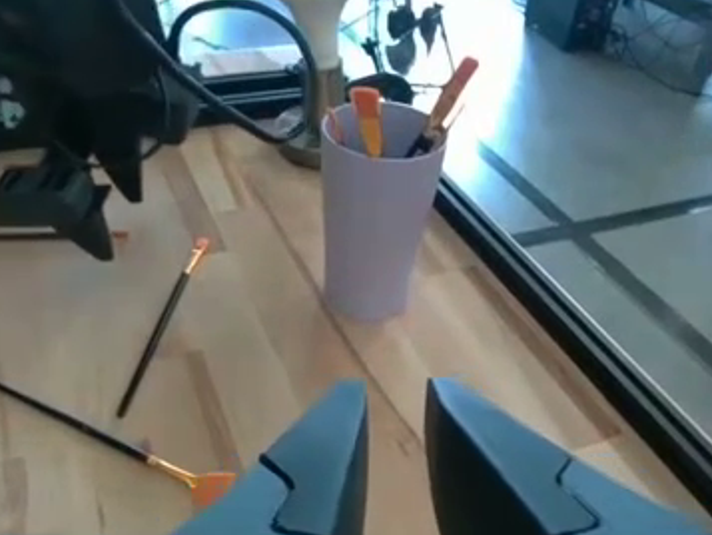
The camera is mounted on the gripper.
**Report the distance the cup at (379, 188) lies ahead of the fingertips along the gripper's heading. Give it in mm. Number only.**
276

